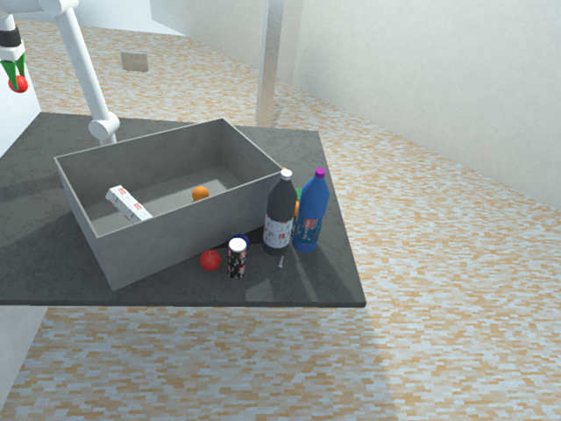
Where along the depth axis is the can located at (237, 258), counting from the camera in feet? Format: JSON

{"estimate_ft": 3.5}

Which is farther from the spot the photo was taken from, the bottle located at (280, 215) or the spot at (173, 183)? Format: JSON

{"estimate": "spot at (173, 183)"}

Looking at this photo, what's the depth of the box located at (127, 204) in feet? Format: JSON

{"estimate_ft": 3.7}

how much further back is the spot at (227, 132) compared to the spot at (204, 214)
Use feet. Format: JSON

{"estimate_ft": 1.1}

